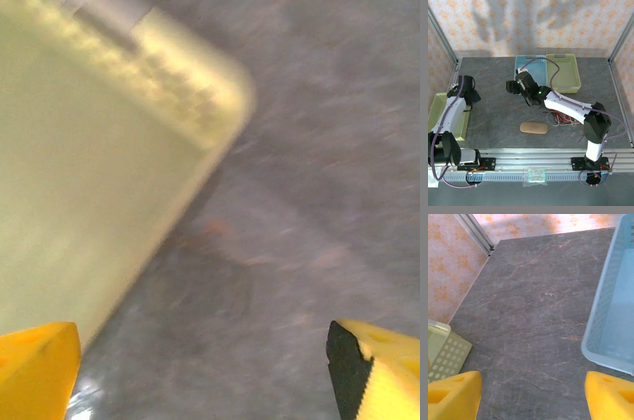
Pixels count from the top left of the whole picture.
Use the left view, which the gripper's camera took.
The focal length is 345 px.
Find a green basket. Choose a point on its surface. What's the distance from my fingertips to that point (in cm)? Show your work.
Where the fingertips would meet: pixel (197, 338), depth: about 9.4 cm
Green basket: pixel (49, 175), depth: about 23.2 cm
Ahead = object depth - fingertip depth = 23.2 - 9.4 = 13.8 cm
Right of the fingertips: about -9.9 cm
Down from the fingertips: about -5.9 cm
Straight-line distance = sqrt(ahead^2 + right^2 + down^2) = sqrt(13.8^2 + (-9.9)^2 + (-5.9)^2) = 18.0 cm
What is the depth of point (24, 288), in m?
0.23
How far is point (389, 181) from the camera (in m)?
0.23
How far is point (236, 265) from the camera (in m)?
0.23
